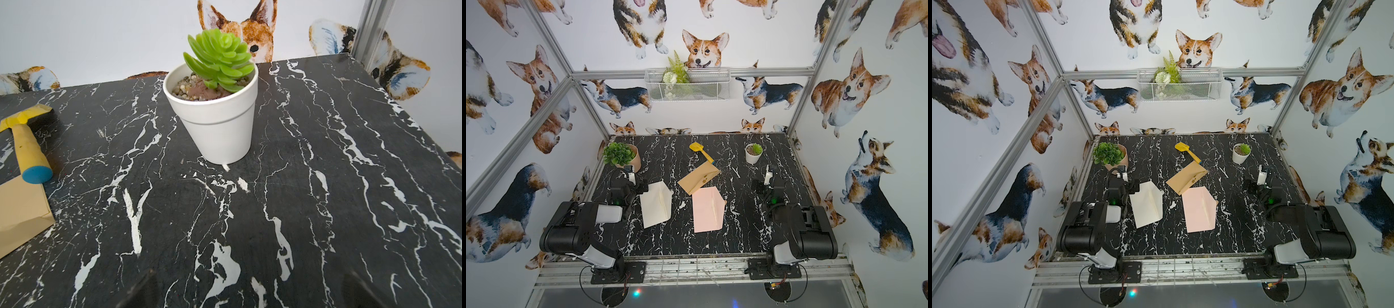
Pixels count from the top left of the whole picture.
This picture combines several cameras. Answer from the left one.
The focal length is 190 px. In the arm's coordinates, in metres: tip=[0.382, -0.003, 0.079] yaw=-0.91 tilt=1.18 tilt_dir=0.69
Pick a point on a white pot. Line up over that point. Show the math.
White pot: pixel (219, 114)
Where the gripper would land: (257, 301)
Gap right in the image ~ -0.029 m
Gap up in the image ~ 0.120 m
Image right, in the arm's axes = (cos(yaw), sin(yaw)) = (cos(-0.91), sin(-0.91)) = (0.614, -0.790)
Image up, in the arm's axes = (-sin(yaw), cos(yaw)) = (0.790, 0.614)
Move = gap right * image right + gap up * image up = -0.029 * (0.614, -0.790) + 0.120 * (0.790, 0.614) = (0.077, 0.097) m
Target = tip + move = (0.382, -0.003) + (0.077, 0.097) = (0.459, 0.094) m
Distance to move = sqrt(0.077**2 + 0.097**2) = 0.124 m
Already lined up (within 0.02 m)? 0.124 >= 0.02, so no
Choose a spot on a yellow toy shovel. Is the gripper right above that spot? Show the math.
Yellow toy shovel: pixel (28, 141)
Where the gripper would land: (257, 301)
Gap right in the image ~ -0.281 m
Gap up in the image ~ 0.153 m
Image right, in the arm's axes = (cos(yaw), sin(yaw)) = (cos(-0.91), sin(-0.91)) = (0.614, -0.790)
Image up, in the arm's axes = (-sin(yaw), cos(yaw)) = (0.790, 0.614)
Move = gap right * image right + gap up * image up = -0.281 * (0.614, -0.790) + 0.153 * (0.790, 0.614) = (-0.052, 0.316) m
Target = tip + move = (0.382, -0.003) + (-0.052, 0.316) = (0.330, 0.313) m
Distance to move = sqrt((-0.052)**2 + 0.316**2) = 0.320 m
Lined up (within 0.02 m)? 0.320 >= 0.02, so no
